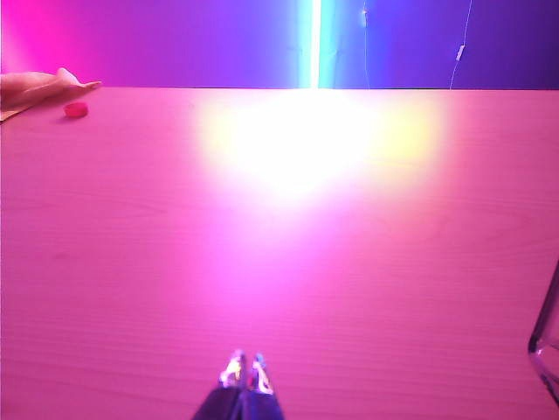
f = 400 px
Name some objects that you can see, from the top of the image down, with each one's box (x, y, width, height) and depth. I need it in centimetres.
- orange cloth: [0, 68, 100, 53], 60.6 cm
- red bottle cap: [64, 102, 24, 16], 58.1 cm

